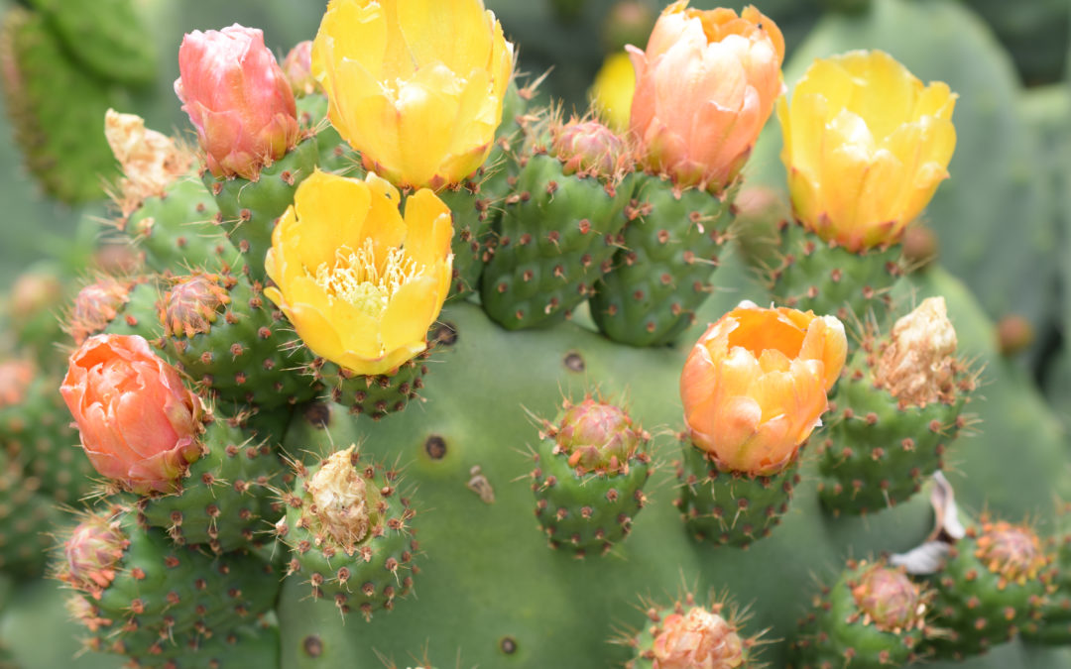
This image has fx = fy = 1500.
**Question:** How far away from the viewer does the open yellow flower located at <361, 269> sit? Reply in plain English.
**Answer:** Around 440mm.

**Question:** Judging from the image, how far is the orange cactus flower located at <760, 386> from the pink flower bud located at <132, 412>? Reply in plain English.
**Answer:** It comes to 181mm.

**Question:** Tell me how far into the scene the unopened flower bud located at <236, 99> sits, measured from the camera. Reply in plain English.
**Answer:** Approximately 438mm.

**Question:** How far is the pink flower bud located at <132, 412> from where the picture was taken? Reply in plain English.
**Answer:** Its depth is about 427mm.

